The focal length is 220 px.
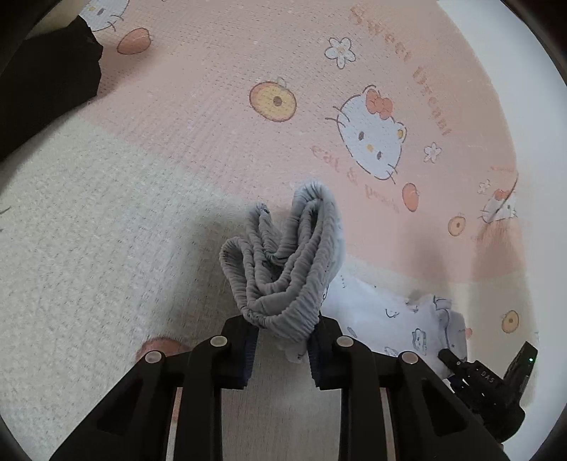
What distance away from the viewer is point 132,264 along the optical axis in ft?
0.375

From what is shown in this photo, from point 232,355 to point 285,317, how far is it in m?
0.026

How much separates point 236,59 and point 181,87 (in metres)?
0.090

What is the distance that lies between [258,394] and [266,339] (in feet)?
0.136

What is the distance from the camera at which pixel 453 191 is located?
42.5 cm

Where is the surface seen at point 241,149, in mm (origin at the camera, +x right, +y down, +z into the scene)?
(-42, -96, 211)

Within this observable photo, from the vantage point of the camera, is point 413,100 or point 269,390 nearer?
point 269,390

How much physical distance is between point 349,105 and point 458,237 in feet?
1.606

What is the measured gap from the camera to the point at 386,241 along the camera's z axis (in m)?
0.302

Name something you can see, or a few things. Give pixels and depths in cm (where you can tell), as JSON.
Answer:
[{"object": "mat", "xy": [213, 106], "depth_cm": 21.1}, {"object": "dark cloth", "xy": [46, 82]}]

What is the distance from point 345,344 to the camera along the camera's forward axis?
0.239ft

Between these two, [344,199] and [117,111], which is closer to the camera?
[117,111]

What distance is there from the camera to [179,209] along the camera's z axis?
149 mm

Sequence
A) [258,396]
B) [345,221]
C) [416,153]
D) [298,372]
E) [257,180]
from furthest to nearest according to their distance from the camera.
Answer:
[416,153], [345,221], [257,180], [298,372], [258,396]

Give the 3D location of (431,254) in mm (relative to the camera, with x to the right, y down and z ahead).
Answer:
(341, 31, 407)

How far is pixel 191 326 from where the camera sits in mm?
120

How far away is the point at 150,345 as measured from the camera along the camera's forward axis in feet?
0.330

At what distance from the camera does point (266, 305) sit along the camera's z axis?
3.56 inches
